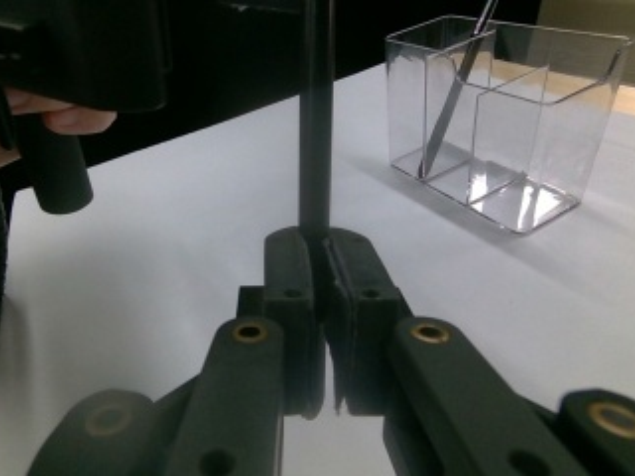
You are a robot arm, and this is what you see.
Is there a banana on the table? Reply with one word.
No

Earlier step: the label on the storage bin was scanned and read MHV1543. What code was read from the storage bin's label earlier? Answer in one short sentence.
The storage bin's label read MHV1543.

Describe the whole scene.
A dark gripper reaches in from the bottom of the view, with its jaws closed around a thin dark upright rod, above a white table. A clear divided container holding a slender stick-like item stands on the table at the upper right. At the upper left, part of a person's hand is visible beside some black equipment.

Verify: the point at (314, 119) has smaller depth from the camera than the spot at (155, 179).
Yes

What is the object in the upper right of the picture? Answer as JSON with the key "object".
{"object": "clear plastic divided organizer"}

